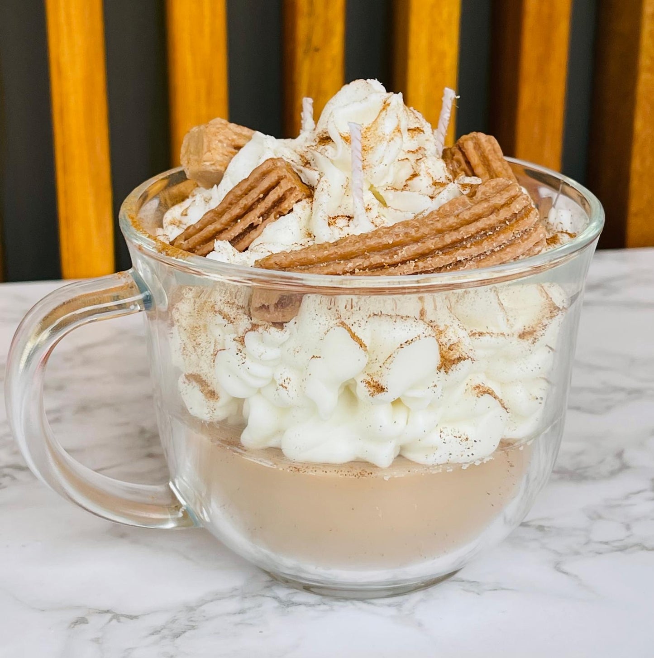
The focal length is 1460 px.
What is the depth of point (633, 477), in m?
0.420
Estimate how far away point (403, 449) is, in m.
0.321
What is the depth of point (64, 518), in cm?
39.7
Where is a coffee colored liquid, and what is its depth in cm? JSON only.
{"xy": [345, 502], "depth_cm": 32.8}
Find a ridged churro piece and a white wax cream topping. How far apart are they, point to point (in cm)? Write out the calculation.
Ridged churro piece: pixel (424, 237), depth ~ 32.9 cm
White wax cream topping: pixel (364, 340), depth ~ 31.0 cm
Difference across the image ~ 2.7 cm
Depth difference = 32.9 - 31.0 = 1.9 cm
Distance = sqrt(difference across the image**2 + depth difference**2) = sqrt(2.7**2 + 1.9**2) = 3.3 cm
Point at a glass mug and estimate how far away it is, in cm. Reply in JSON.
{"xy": [319, 418], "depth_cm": 31.7}
